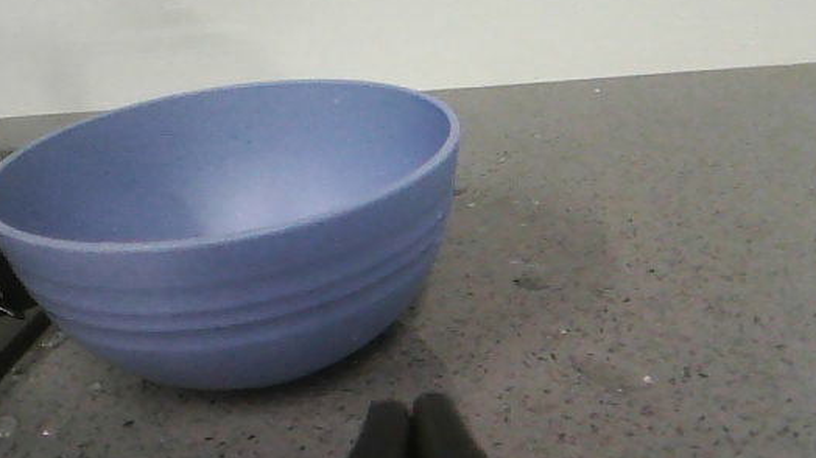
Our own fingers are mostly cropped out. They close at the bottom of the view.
- In order to align with the periwinkle bowl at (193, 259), should the arm translate left or right?
- left
- Forward gap along the gripper's axis between gripper tips and the periwinkle bowl? Round it.
- 7 cm
